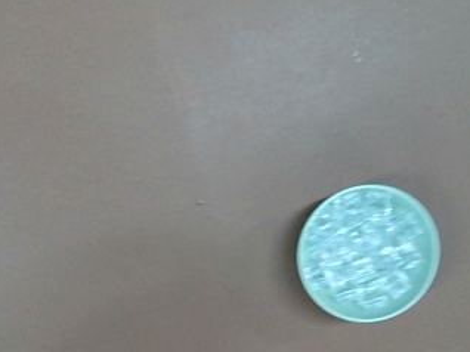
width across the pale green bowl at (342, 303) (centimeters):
14
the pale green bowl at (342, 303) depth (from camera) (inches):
22
